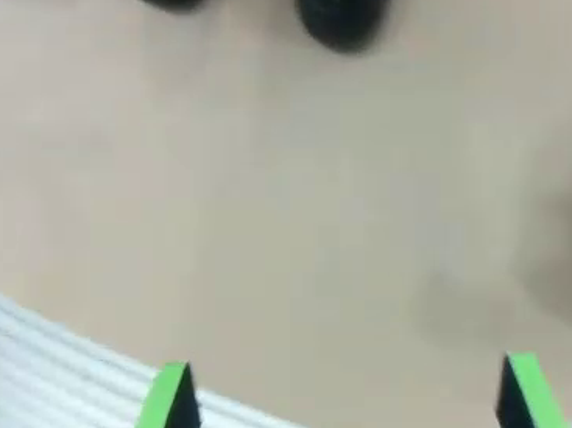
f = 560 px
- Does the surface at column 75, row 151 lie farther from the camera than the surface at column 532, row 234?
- yes
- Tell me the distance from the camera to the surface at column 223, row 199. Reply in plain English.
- The z-distance from the camera to the surface at column 223, row 199 is 18.7 inches.
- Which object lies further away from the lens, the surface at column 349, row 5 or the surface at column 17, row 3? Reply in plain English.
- Comparing the surface at column 17, row 3 and the surface at column 349, row 5, the more distant object is the surface at column 17, row 3.
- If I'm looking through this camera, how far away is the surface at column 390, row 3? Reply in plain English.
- From where the picture was taken, the surface at column 390, row 3 is about 17.3 inches away.
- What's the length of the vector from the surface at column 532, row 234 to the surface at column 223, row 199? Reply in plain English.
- The distance of the surface at column 532, row 234 from the surface at column 223, row 199 is about 10.0 inches.
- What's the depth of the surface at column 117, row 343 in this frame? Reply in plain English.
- The surface at column 117, row 343 lies at roughly 19.8 inches from the camera.
